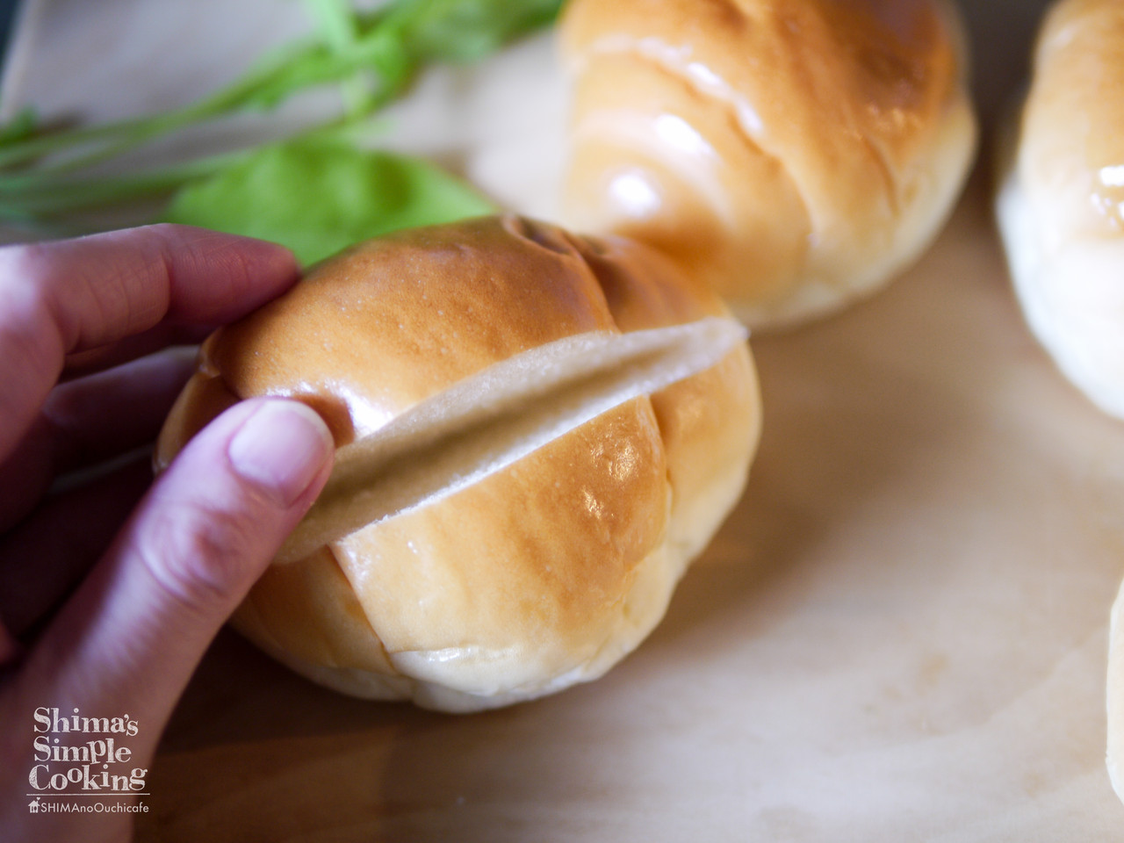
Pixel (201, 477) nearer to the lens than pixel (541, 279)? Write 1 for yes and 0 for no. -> 1
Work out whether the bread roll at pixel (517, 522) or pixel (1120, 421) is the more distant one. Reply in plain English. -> Between the bread roll at pixel (517, 522) and pixel (1120, 421), the one lying at greater depth is pixel (1120, 421).
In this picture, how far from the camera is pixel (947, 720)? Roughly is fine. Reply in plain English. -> The distance from the camera to pixel (947, 720) is 190 mm.
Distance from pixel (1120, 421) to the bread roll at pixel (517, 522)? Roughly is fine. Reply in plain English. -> The distance separating the bread roll at pixel (517, 522) and pixel (1120, 421) is roughly 127 mm.
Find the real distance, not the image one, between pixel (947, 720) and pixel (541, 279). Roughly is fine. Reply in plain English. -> The 3D distance between pixel (947, 720) and pixel (541, 279) comes to 100 mm.
